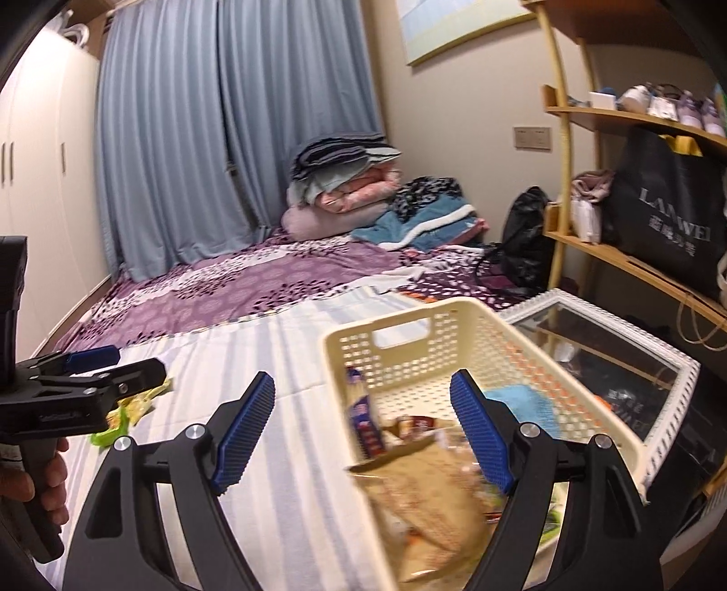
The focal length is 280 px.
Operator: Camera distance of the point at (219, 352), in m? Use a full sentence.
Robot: In this image, the depth of the point at (219, 352) is roughly 0.497 m.
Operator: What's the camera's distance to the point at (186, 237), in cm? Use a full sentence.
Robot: The z-distance from the camera to the point at (186, 237) is 136.4 cm.
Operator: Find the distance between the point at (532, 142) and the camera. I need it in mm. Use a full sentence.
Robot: From the viewpoint of this photo, the point at (532, 142) is 750 mm away.
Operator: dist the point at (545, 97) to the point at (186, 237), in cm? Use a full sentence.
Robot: From the point at (545, 97) to the point at (186, 237) it is 173.3 cm.
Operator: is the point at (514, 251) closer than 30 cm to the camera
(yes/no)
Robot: No
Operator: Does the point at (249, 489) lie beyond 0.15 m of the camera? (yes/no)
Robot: Yes
